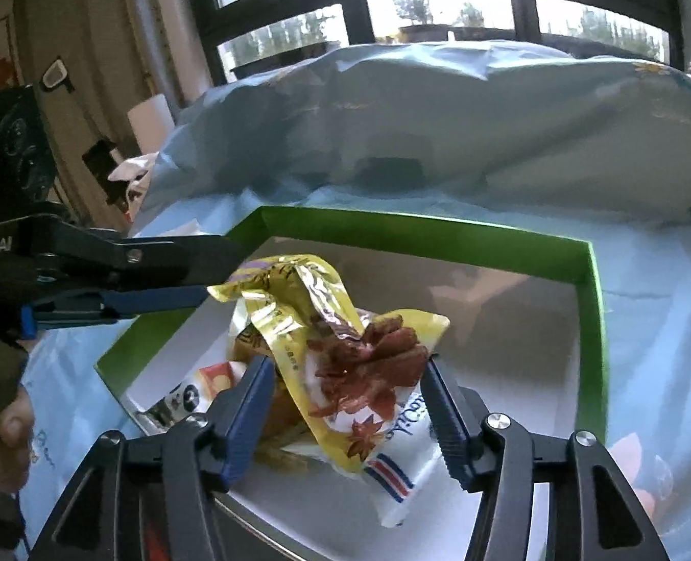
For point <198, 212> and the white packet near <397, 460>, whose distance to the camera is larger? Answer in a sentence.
Of point <198, 212> and the white packet near <397, 460>, the one with the larger depth is point <198, 212>.
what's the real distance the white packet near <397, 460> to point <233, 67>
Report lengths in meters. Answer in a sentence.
The direct distance between the white packet near <397, 460> and point <233, 67> works out to 1.452 meters.
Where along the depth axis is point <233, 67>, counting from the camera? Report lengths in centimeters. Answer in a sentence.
Relative to the camera, point <233, 67> sits at a depth of 105.8 centimeters.
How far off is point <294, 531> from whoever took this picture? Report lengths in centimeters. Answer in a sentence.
The distance from the camera to point <294, 531> is 12.7 centimeters.
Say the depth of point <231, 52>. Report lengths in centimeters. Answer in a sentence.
Point <231, 52> sits 101.0 centimeters from the camera.
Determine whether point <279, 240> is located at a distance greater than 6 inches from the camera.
yes
